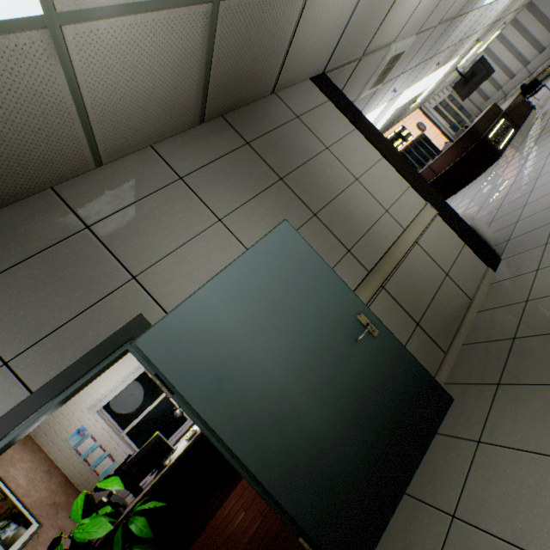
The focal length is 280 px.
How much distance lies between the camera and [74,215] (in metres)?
1.95

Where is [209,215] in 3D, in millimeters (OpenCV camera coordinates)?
(-553, -502, 2312)

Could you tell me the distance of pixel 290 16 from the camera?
2324 mm

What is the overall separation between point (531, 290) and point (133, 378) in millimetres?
6755

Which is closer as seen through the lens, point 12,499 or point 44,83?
point 44,83

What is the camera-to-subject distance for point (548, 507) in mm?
1354

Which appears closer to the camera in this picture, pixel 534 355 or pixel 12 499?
pixel 534 355

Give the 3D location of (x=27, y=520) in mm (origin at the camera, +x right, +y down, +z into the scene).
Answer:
(-3219, 3185, 3570)

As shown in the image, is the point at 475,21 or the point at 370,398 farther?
the point at 475,21

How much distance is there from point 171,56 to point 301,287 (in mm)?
1814

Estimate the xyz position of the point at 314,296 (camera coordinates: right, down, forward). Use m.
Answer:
(0.31, 0.17, 2.16)

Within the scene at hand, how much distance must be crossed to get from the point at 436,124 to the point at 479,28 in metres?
5.41

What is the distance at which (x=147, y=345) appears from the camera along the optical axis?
174 cm

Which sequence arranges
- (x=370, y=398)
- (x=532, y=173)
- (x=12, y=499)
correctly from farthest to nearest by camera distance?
(x=532, y=173) → (x=12, y=499) → (x=370, y=398)

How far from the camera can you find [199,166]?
2445mm

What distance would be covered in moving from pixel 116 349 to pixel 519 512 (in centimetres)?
241

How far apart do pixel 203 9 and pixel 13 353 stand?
7.78 ft

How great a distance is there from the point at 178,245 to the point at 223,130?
4.35 ft

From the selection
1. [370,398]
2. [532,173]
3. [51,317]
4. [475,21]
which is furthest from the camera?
[475,21]

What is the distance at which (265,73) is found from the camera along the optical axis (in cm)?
268

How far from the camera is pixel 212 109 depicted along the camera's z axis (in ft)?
8.33

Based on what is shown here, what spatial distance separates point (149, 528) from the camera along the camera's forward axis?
295 cm

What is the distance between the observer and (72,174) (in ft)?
6.52
